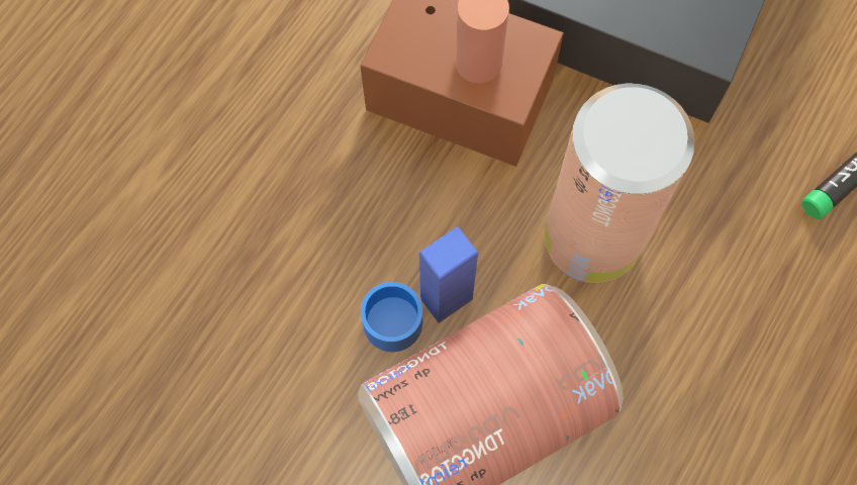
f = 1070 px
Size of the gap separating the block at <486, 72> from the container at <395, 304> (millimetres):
95
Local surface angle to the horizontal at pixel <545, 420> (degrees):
43
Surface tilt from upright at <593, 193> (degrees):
0
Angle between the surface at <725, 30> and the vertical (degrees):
90
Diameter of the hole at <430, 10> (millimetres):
5
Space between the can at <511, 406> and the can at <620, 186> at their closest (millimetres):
23
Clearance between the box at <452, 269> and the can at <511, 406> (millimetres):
17
